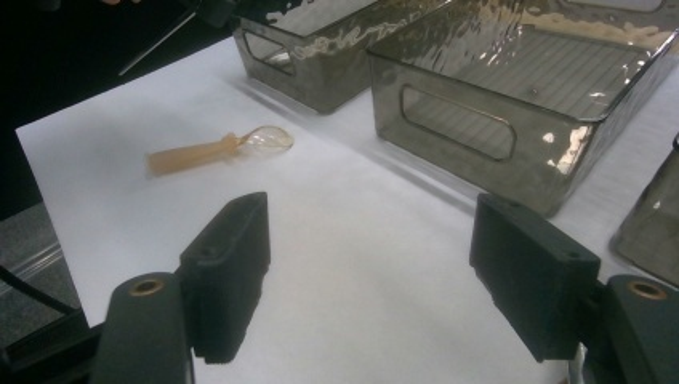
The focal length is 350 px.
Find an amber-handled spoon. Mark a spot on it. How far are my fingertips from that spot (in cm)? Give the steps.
Where the fingertips would meet: at (366, 212), depth ≈ 11.2 cm
Amber-handled spoon: at (268, 140), depth ≈ 32.1 cm
Forward = object depth - fingertip depth = 32.1 - 11.2 = 20.9 cm
Right of the fingertips ≈ -7.4 cm
Down from the fingertips ≈ -5.5 cm
Distance = √(forward² + right² + down²) = √(20.9² + (-7.4)² + (-5.5)²) = 22.8 cm
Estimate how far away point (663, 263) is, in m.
0.175
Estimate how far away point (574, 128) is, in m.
0.170
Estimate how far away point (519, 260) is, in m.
0.080
